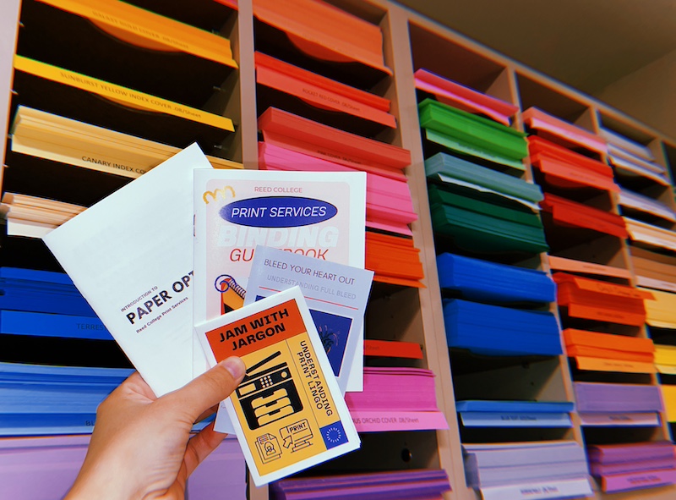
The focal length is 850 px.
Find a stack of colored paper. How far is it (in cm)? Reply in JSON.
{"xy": [68, 163], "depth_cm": 99.4}
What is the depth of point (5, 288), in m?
0.943
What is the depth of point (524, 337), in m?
1.306
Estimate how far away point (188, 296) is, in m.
0.883
